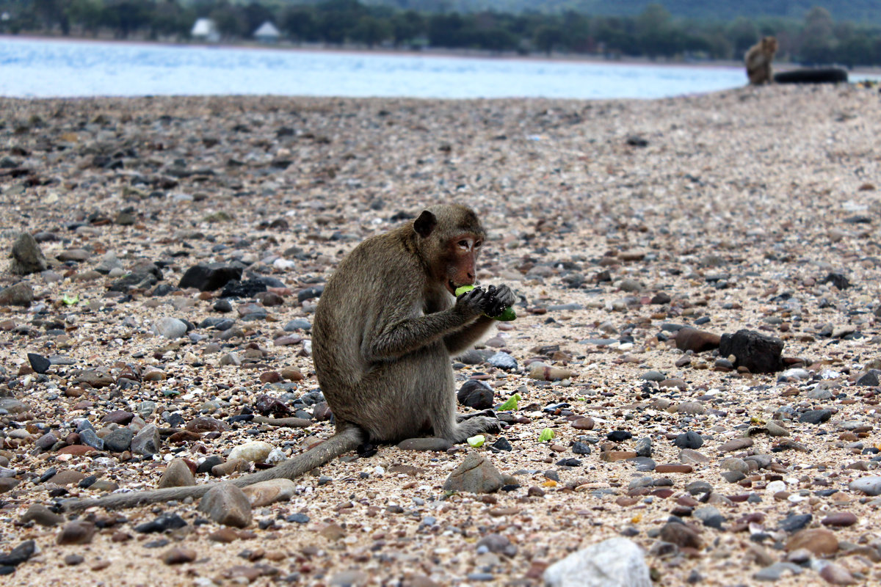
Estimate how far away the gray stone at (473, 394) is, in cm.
569.5
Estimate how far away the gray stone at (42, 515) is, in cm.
384.4
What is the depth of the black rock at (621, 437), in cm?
488.7
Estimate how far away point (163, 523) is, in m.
3.76
